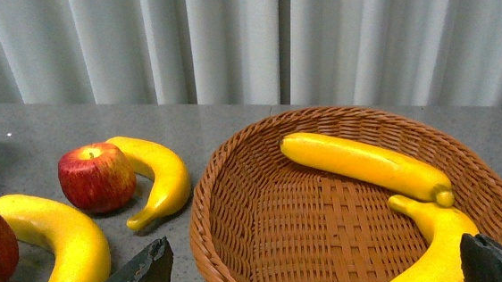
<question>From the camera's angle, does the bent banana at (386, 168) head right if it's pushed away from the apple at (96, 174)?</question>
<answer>yes</answer>
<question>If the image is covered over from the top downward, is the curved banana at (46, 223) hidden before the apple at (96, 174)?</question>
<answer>no</answer>
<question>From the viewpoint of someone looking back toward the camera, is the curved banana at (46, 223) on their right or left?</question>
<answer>right</answer>
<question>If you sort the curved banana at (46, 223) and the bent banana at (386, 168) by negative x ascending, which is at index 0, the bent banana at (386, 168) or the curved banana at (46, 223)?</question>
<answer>the bent banana</answer>
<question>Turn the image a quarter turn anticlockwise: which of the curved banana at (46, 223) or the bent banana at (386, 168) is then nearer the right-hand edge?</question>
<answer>the curved banana</answer>
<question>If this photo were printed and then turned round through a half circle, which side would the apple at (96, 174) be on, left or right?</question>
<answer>right</answer>
